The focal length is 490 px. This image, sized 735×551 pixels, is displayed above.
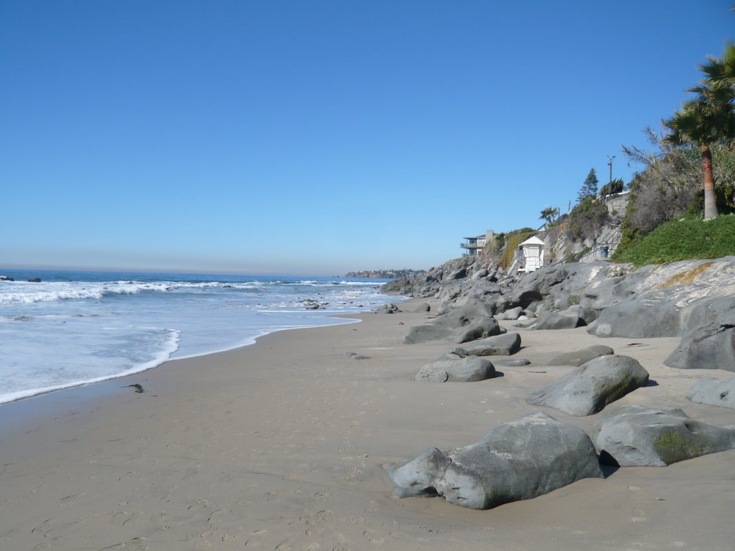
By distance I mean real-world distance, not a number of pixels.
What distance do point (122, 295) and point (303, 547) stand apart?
4383cm

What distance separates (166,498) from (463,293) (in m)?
28.6

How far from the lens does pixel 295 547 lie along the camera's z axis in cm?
327

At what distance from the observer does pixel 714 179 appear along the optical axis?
74.5ft

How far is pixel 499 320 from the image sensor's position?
1941 cm

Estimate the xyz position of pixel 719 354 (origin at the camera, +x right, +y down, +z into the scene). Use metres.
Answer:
(5.07, 1.13, 7.11)

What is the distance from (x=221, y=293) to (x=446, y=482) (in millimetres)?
50534

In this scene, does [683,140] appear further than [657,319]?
Yes

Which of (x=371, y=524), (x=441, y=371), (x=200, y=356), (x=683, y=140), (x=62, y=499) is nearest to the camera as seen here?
(x=371, y=524)

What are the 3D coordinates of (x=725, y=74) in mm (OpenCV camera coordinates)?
(12377, -6965, 17094)

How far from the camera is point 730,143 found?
990 inches

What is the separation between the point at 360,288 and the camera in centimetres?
7938

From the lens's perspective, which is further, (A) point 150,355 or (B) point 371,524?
(A) point 150,355

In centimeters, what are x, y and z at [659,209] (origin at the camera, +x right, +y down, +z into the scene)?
(1499, -340, 2533)

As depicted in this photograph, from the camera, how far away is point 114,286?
56938mm

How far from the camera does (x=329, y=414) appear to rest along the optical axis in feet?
21.6

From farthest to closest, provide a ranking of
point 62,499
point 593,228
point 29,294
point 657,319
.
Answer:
point 593,228 → point 29,294 → point 657,319 → point 62,499

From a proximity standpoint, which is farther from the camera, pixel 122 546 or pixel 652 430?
pixel 652 430

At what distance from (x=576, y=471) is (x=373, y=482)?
1687mm

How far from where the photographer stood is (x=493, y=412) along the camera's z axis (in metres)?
6.21

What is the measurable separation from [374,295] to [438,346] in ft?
141

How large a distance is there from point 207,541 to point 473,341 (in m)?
10.5

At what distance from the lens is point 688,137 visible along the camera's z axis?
20234 millimetres
